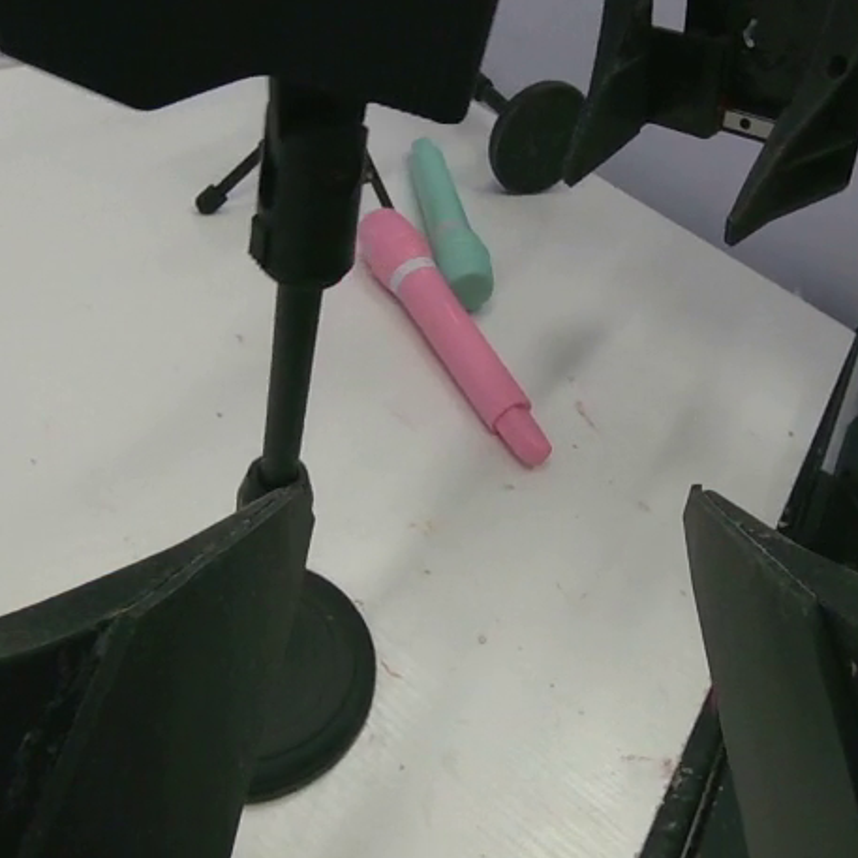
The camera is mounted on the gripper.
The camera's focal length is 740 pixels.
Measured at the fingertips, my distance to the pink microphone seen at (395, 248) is 41.9 cm.
